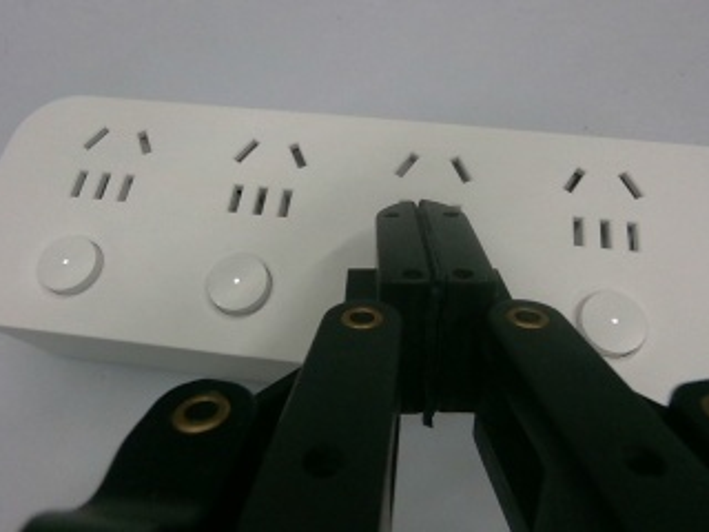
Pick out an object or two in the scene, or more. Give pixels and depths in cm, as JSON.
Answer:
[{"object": "strip", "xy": [335, 220], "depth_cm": 11.8}, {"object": "round white button", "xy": [67, 264], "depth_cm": 11.6}]

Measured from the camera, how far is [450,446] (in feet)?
0.407

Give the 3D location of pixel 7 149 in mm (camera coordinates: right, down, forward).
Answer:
(-93, -31, 132)

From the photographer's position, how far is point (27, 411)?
0.137 metres

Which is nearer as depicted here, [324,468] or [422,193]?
[324,468]

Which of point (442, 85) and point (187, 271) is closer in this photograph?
point (187, 271)

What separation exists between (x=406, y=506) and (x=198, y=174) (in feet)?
0.326

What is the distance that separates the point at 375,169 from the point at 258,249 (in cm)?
3.6

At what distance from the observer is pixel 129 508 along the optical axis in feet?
0.162

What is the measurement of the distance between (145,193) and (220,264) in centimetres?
3.1

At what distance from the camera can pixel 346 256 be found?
114 mm

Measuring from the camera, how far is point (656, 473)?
0.050 m

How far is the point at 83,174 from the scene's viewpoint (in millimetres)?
129

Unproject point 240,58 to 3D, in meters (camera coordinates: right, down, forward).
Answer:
(-0.043, -0.078, 0.183)

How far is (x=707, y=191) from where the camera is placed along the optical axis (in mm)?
113

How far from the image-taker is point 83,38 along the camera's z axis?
19.3 cm

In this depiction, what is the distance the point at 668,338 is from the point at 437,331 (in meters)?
0.058

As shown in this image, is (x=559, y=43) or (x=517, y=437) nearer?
(x=517, y=437)
